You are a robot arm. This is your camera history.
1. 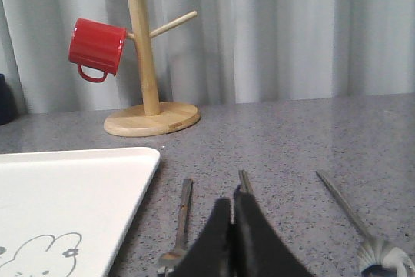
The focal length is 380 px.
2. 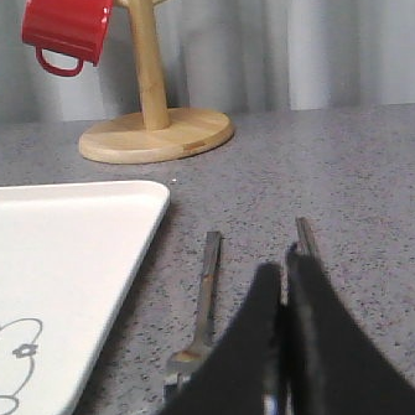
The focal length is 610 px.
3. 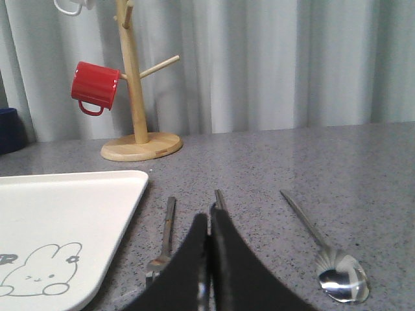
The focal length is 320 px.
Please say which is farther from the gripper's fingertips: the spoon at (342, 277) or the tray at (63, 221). the tray
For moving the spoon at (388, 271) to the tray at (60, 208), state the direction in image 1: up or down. up
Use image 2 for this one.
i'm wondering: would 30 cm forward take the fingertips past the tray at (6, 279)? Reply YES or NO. YES
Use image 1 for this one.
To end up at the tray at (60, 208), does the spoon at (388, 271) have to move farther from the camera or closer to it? farther
